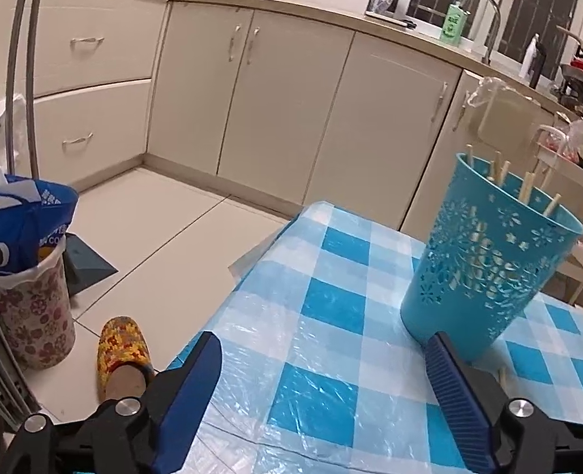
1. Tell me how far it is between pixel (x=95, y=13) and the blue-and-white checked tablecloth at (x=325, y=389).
1180 millimeters
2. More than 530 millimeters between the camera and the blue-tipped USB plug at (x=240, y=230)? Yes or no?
I'd need a view that shows the blue-tipped USB plug, and this one doesn't.
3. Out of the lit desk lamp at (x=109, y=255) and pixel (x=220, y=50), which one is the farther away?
This image doesn't seem to have a lit desk lamp in it.
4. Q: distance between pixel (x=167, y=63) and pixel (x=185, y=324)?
1024 millimeters
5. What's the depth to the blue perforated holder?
226 millimeters
